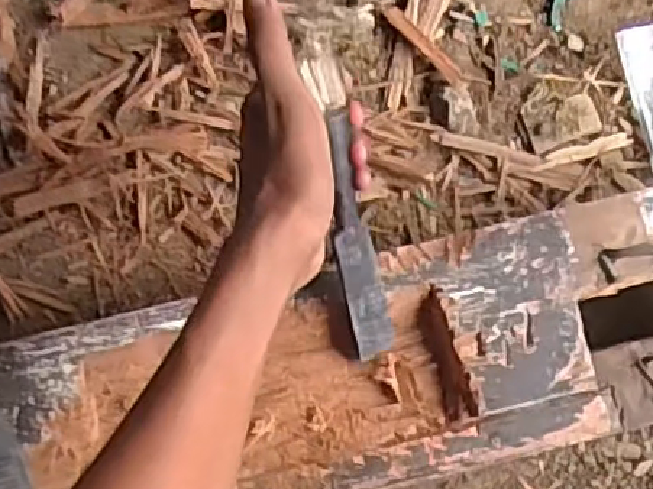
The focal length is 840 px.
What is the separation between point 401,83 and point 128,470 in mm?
374

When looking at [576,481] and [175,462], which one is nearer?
[175,462]

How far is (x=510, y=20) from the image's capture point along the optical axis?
602mm

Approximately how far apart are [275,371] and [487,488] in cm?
15.8

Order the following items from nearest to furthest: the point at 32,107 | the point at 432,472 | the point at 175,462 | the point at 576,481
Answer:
the point at 175,462 → the point at 432,472 → the point at 576,481 → the point at 32,107

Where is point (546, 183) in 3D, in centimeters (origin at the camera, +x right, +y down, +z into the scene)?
(15.2, -4.2, 57.3)

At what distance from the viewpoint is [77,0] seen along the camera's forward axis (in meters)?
0.609

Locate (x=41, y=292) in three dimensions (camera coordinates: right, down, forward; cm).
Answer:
(-18.9, 3.3, 57.1)

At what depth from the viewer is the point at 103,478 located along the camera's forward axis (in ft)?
0.964

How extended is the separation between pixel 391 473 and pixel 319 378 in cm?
7.4

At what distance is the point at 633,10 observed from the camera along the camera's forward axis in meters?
0.600

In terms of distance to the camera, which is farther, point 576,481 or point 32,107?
point 32,107

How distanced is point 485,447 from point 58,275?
0.302 meters

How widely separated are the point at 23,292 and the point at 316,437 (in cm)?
22.4

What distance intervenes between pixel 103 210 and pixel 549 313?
30.0 cm

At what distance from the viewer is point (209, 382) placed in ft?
1.063

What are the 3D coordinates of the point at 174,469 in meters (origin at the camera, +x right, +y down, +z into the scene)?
(-0.054, 0.081, 0.301)

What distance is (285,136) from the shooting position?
1.237 ft

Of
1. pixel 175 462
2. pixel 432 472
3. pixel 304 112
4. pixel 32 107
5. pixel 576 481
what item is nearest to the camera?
pixel 175 462

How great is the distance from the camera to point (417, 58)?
23.25 inches

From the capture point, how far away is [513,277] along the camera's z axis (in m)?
0.498

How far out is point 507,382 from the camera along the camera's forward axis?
486 mm

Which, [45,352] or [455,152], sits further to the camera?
[455,152]
